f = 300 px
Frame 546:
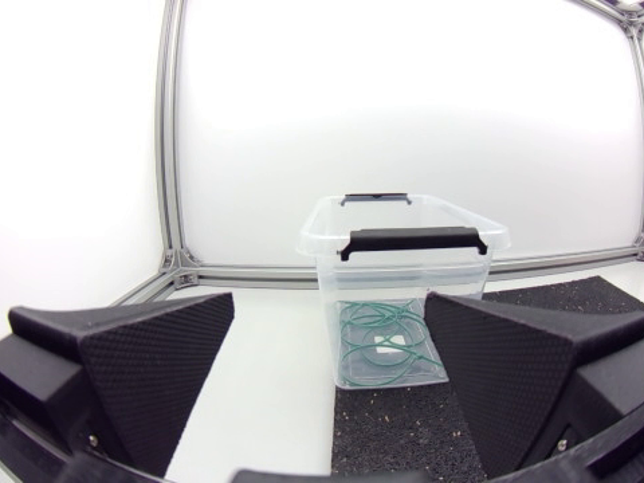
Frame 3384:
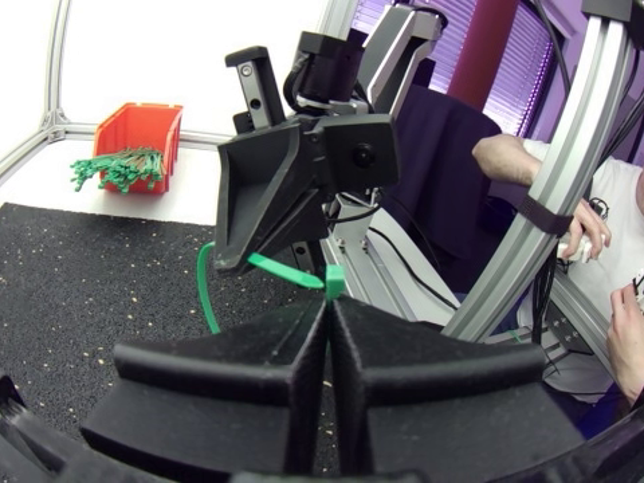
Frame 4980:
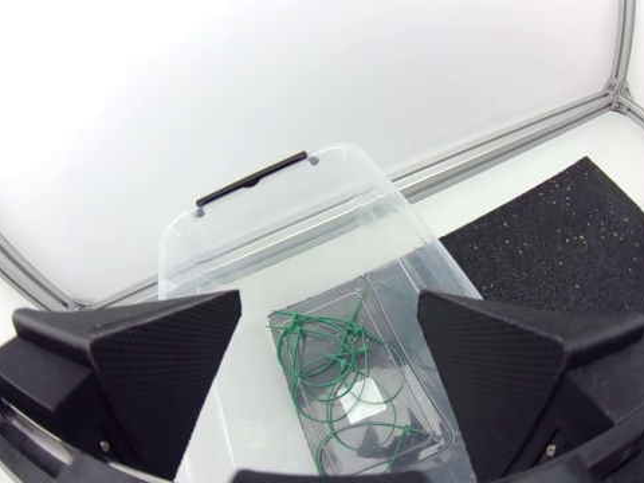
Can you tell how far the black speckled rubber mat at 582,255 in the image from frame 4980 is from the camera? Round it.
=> About 29 cm.
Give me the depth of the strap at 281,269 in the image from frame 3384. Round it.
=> 10 cm, roughly.
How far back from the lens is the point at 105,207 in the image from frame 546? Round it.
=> 43 cm from the camera.
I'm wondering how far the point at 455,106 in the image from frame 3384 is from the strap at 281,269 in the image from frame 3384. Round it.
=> Estimated: 96 cm.
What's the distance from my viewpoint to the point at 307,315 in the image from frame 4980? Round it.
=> Looks like 35 cm.
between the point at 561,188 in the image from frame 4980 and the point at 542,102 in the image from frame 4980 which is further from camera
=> I'd go with the point at 542,102 in the image from frame 4980.
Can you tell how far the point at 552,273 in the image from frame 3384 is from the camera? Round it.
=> Estimated at 19 cm.
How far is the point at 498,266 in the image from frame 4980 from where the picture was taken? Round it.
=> 33 cm or so.
